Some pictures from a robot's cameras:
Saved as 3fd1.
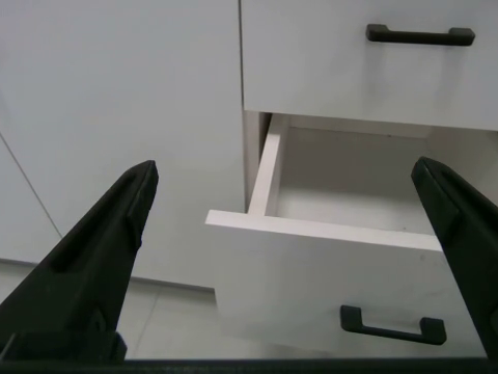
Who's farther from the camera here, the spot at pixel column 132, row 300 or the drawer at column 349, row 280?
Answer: the spot at pixel column 132, row 300
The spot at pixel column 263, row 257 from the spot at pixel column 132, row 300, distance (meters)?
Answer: roughly 0.559 m
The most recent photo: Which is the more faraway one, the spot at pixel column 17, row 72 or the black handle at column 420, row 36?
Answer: the spot at pixel column 17, row 72
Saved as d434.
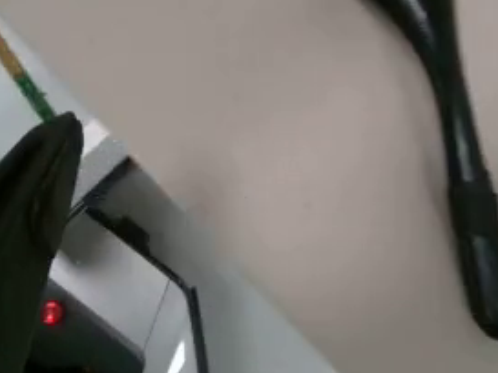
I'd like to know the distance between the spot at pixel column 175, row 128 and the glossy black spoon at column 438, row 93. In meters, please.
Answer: roughly 0.086 m
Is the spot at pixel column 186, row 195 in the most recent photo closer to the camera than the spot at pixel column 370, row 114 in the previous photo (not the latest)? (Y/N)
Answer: Y
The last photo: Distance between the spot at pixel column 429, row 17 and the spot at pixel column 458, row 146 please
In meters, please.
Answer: roughly 0.042 m
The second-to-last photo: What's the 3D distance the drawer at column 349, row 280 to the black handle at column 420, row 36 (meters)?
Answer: roughly 0.248 m
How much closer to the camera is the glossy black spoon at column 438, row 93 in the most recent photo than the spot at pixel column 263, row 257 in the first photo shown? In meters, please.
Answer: 0.131 m
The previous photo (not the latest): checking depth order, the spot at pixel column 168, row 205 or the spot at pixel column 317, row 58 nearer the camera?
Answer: the spot at pixel column 317, row 58
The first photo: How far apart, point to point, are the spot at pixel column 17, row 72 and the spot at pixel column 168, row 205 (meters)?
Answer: roughly 0.268 m
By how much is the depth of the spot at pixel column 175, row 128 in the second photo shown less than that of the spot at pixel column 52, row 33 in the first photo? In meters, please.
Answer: 0.210 m
